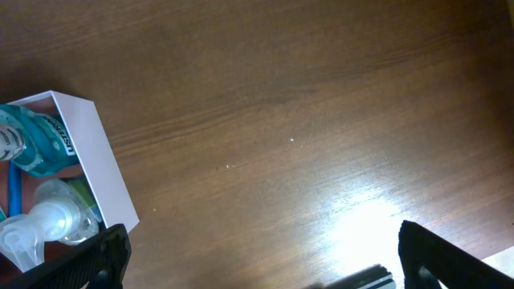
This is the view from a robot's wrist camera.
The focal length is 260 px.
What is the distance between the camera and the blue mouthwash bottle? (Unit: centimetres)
I'd say 24.6 centimeters.
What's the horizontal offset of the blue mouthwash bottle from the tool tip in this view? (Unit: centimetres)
Estimate: 20.9 centimeters to the left.
